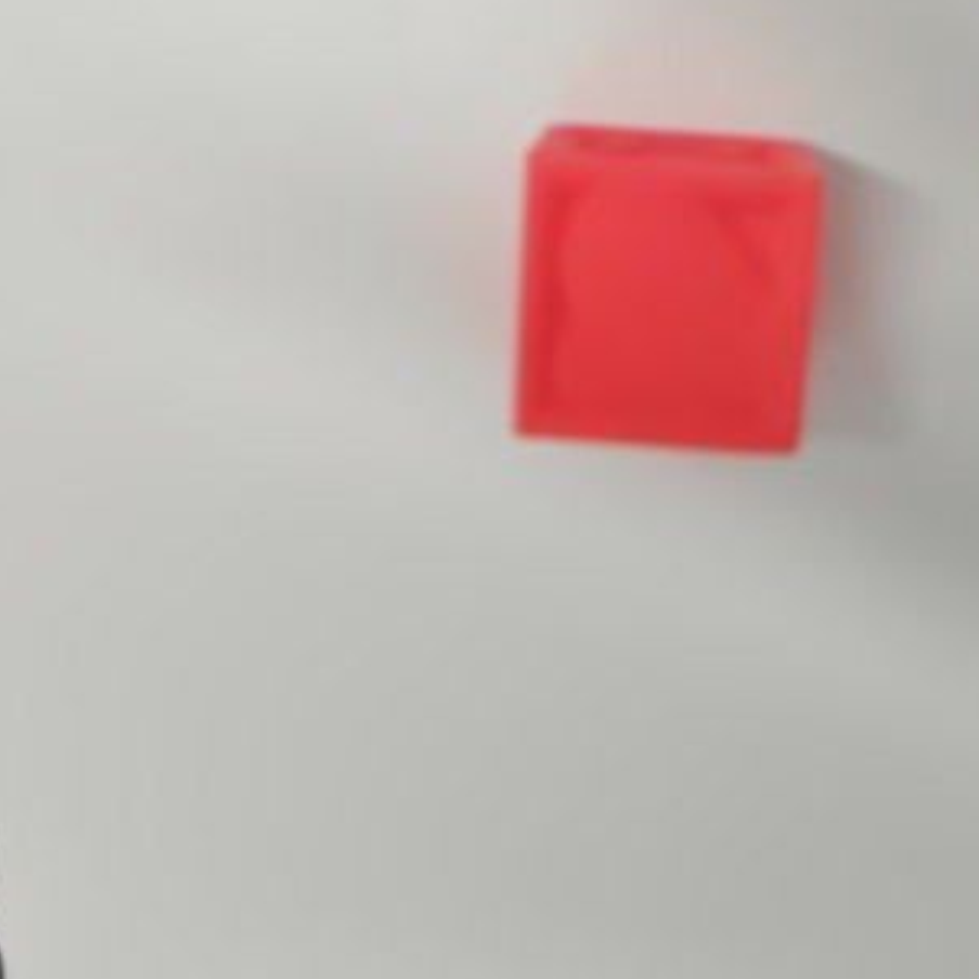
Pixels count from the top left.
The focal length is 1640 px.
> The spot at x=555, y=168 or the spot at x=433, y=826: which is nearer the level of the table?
the spot at x=433, y=826
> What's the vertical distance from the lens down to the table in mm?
347 millimeters
